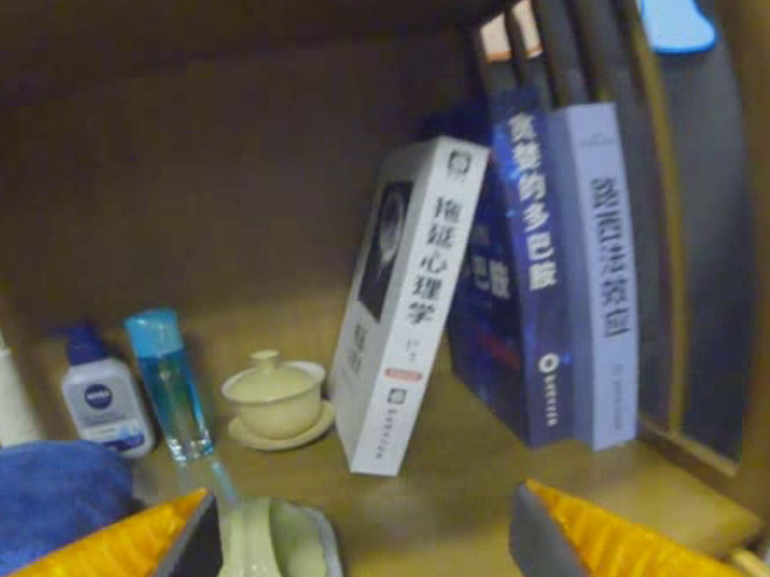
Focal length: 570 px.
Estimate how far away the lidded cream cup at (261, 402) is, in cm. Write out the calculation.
Actual size: about 7.8 cm
Edges: (223, 407), (323, 394)
Size in pixels = sqrt((323 - 223)^2 + (407 - 394)^2) = 101 px
Distance from the camera = focal length * actual size / size in pixels = 570 * 7.8 / 101 = 44.0 cm
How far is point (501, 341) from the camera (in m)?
0.393
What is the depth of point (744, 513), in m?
0.238
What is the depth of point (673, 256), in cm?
29.1
